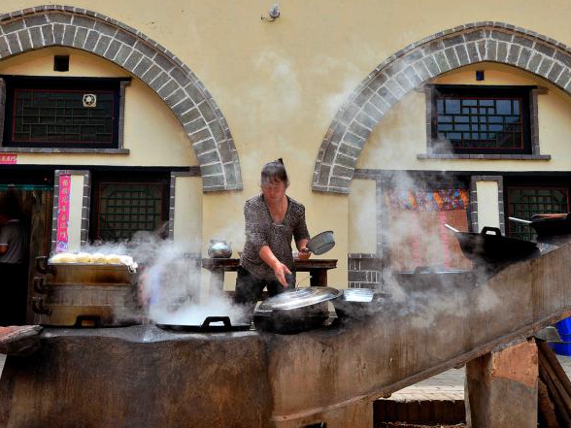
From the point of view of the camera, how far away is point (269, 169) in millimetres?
4067

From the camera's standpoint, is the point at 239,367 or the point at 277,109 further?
the point at 277,109

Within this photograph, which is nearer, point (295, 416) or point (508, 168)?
point (295, 416)

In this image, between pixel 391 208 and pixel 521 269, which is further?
pixel 391 208

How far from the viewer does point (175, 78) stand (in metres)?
8.05

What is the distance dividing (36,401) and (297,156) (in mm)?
5146

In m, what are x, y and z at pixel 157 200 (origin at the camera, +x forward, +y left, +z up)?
(8.38, 1.82, 0.19)

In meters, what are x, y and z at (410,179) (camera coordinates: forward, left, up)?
(8.37, -1.80, 0.51)

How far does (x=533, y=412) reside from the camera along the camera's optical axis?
139 inches

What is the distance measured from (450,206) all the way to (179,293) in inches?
158

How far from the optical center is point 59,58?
8.46 m

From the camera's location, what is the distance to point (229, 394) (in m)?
3.42

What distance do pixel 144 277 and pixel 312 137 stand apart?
4.30 m

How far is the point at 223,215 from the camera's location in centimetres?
780

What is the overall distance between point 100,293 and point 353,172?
491 centimetres

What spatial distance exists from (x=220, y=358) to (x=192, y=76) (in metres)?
5.39

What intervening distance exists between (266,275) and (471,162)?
508cm

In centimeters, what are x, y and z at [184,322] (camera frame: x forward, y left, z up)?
(437, 75, -81)

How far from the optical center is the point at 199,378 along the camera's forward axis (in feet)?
11.3

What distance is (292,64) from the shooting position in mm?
8109

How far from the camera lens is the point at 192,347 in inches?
137
